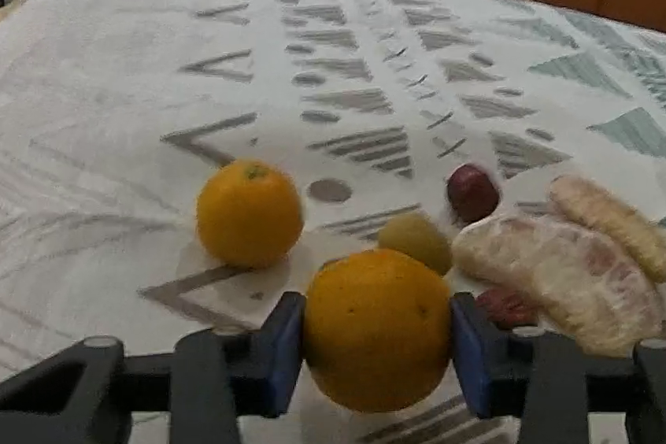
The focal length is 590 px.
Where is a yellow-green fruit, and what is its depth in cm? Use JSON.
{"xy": [410, 232], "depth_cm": 20.4}
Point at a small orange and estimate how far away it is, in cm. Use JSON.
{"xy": [249, 211], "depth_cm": 19.0}
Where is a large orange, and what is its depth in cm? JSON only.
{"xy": [375, 317], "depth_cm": 12.3}
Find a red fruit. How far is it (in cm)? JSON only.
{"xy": [471, 190], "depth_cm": 24.0}
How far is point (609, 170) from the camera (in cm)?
30.3
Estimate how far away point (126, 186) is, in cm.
21.9
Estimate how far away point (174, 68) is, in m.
0.308
